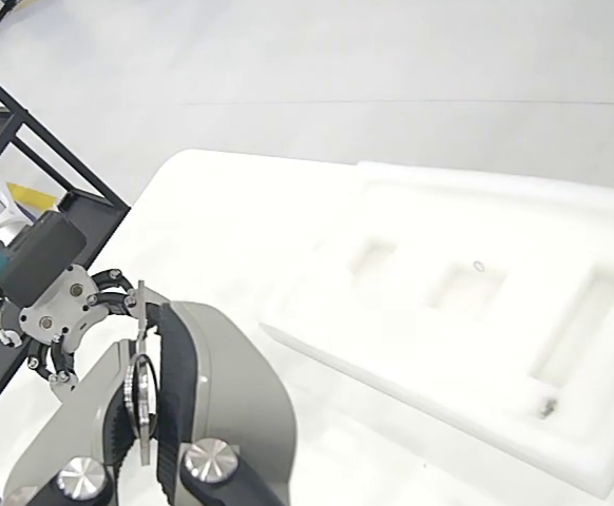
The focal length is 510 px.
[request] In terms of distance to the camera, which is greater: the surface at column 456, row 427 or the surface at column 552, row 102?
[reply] The surface at column 552, row 102, it's more distant.
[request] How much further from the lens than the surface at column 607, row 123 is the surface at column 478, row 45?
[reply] Looks like 316 mm.
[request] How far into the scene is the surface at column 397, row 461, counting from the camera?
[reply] The camera is 425 mm from the surface at column 397, row 461.
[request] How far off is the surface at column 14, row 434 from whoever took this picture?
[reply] Roughly 636 mm from the viewpoint.
